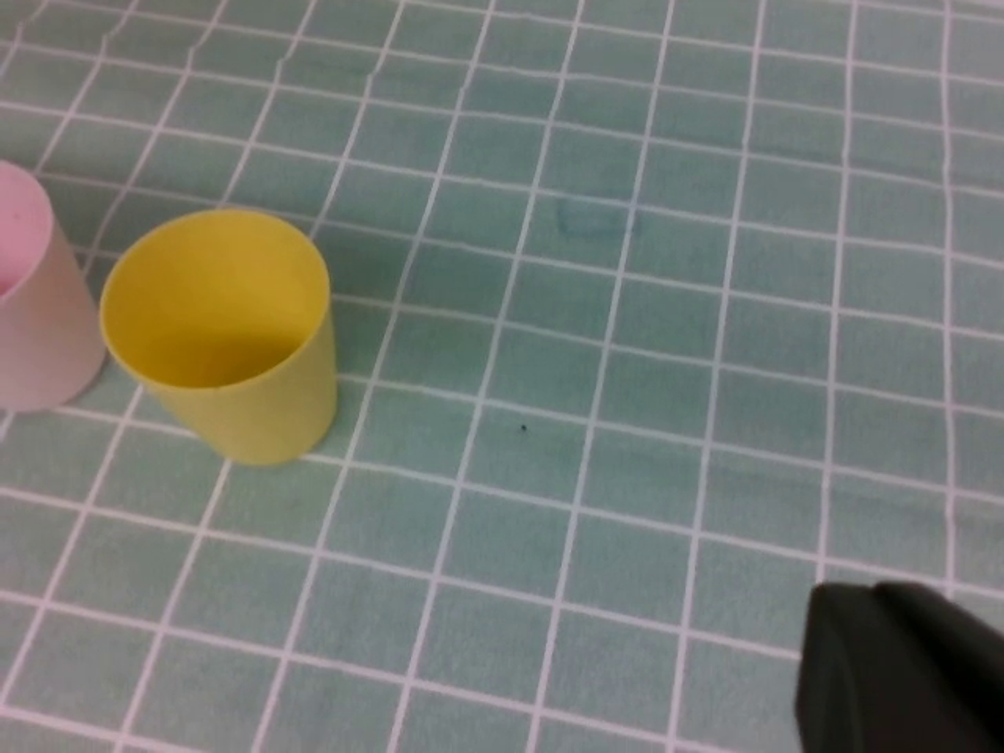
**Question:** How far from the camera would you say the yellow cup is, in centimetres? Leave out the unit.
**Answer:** 37.8

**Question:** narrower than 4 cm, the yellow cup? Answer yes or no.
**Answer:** No

